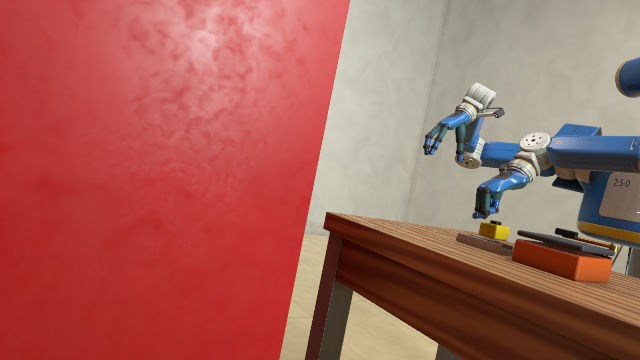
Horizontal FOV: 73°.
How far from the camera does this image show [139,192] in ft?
2.37

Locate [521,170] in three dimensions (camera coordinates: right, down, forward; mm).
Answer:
(463, -22, 988)

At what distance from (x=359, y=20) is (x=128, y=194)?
5.54 metres

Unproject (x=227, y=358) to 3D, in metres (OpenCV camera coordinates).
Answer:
(-0.179, 0.346, 0.834)

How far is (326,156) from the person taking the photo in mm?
5750

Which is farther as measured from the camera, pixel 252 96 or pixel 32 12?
pixel 252 96

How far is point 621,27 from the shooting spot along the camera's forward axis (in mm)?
4264

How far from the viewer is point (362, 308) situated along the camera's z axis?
9.759 ft

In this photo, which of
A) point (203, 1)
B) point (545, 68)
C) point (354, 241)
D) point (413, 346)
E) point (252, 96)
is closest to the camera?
point (203, 1)

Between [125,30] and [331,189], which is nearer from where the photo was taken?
[125,30]

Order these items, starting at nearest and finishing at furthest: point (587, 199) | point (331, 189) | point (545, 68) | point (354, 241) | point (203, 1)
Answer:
point (203, 1), point (354, 241), point (587, 199), point (545, 68), point (331, 189)

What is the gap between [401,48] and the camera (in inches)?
241.54

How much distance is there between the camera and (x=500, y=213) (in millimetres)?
5114

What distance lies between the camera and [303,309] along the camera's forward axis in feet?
8.91

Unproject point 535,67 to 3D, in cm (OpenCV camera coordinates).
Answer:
(251.3, -131.2, 501.6)

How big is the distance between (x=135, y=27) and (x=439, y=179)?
18.734ft

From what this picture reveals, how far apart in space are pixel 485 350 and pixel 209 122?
619mm

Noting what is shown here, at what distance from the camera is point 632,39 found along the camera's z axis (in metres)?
4.16

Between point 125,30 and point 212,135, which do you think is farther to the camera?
point 212,135

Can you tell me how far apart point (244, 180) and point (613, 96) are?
464.0 cm

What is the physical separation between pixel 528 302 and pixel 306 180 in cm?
44.8

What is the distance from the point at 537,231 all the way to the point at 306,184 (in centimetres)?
453.5

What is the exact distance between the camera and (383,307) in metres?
0.97
